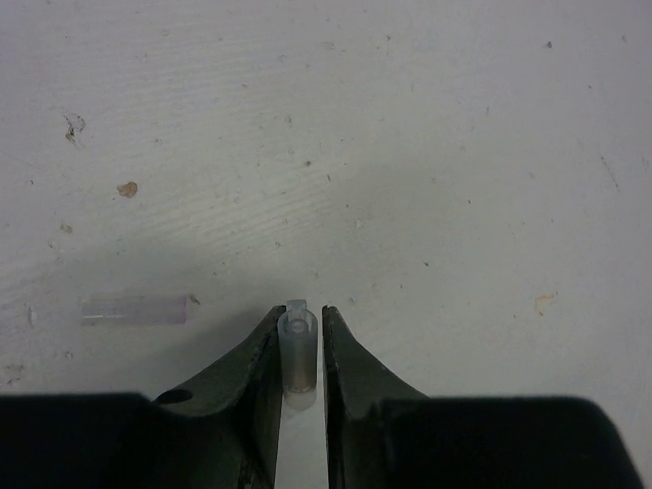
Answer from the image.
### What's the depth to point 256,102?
16.5 centimeters

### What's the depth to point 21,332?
12.9 centimeters

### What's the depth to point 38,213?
13.3 centimeters

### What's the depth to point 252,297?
16.0 centimeters

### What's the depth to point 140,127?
14.7 centimeters

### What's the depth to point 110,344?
13.9 centimeters

